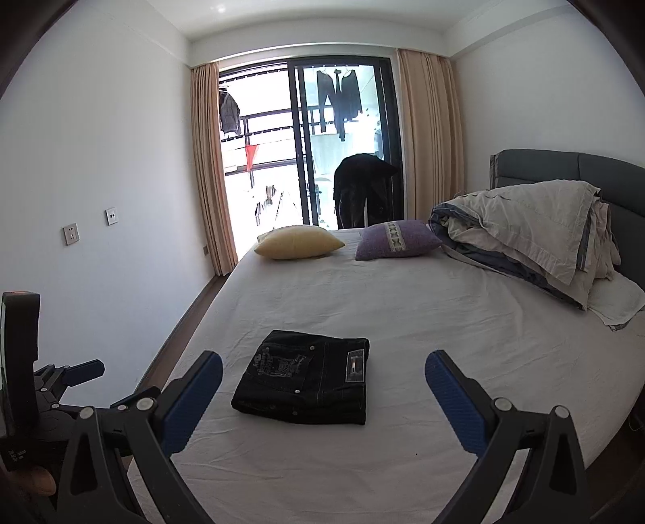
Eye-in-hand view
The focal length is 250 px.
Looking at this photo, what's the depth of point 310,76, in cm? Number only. 218
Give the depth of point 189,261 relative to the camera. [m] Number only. 1.81
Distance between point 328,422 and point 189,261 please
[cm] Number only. 182
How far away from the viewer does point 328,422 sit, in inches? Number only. 16
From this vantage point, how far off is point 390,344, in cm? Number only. 61
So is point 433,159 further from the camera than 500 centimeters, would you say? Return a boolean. false
